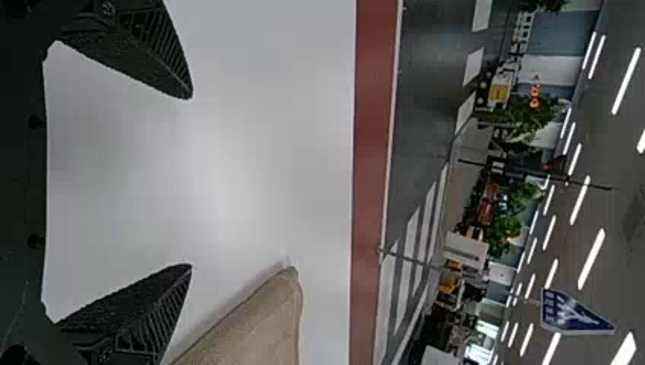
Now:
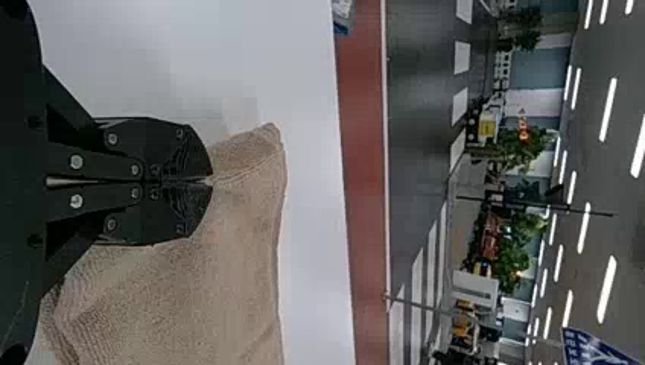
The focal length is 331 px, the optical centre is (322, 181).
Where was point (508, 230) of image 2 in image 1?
[505, 198]
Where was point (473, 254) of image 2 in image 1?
[468, 218]
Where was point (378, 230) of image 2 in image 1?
[377, 185]
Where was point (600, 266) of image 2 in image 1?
[588, 238]
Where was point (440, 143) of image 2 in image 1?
[448, 105]
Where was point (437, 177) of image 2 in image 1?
[441, 139]
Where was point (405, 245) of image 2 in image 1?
[403, 203]
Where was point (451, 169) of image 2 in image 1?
[456, 132]
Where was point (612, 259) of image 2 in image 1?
[601, 231]
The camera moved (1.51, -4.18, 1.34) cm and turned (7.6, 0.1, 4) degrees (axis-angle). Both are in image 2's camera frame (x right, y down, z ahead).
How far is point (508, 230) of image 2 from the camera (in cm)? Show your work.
Same point in image 1: (505, 198)
Lens distortion: small
With the camera's turn undone = (505, 198) rotated by (-7.6, -0.1, -4) degrees = (509, 229)
Disparity in x = 509 − 508 = 1 px, too small to triangulate
Depth by eye ≈ 1153.8 cm
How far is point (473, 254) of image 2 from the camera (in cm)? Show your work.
Same point in image 1: (468, 218)
Lens distortion: small
With the camera's turn undone = (468, 218) rotated by (-7.6, -0.1, -4) degrees = (474, 253)
Disparity in x = 474 − 473 = 1 px, too small to triangulate
Depth by eye ≈ 975.2 cm
